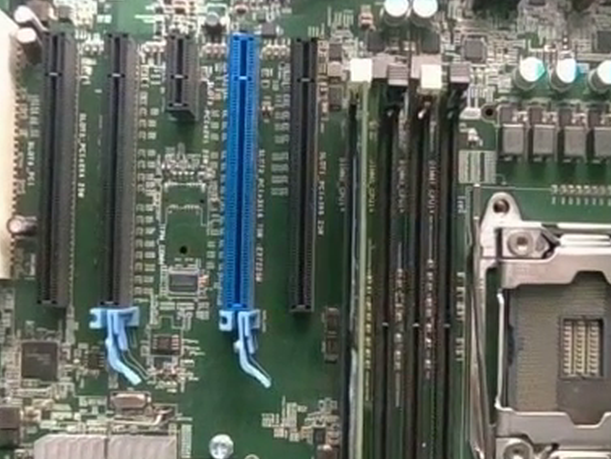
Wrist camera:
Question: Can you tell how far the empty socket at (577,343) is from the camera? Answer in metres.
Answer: 0.210 m

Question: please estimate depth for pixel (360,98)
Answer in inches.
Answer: 7.9 in

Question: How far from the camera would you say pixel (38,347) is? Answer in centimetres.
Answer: 21.5 cm

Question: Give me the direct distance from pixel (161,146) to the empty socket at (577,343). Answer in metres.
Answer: 0.156 m

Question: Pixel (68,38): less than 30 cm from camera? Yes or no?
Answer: Yes

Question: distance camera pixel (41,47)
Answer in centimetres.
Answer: 21.9 cm

